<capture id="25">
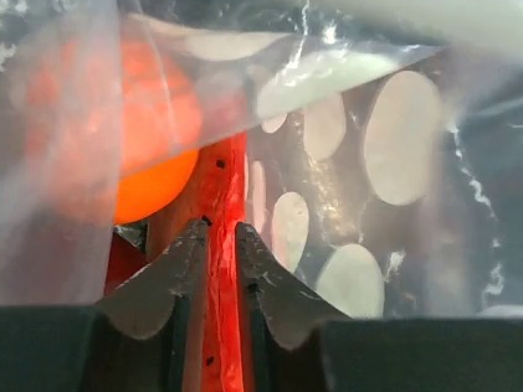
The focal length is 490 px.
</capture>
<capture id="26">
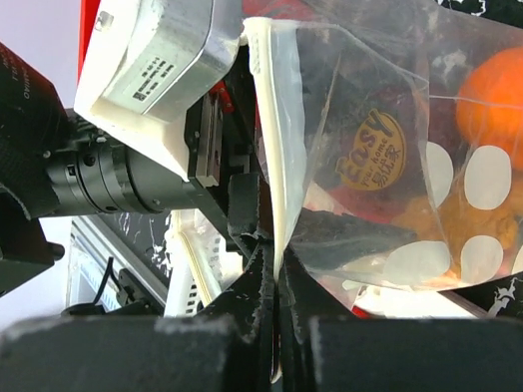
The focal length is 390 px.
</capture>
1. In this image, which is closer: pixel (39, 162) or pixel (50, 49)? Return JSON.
{"value": "pixel (39, 162)"}
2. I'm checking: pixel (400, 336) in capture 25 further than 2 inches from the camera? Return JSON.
{"value": false}
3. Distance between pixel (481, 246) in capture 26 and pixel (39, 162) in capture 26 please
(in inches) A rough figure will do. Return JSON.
{"value_in": 9}
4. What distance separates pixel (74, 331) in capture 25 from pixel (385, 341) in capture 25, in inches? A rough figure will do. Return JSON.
{"value_in": 1}
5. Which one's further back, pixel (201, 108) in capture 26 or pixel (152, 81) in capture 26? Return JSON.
{"value": "pixel (201, 108) in capture 26"}
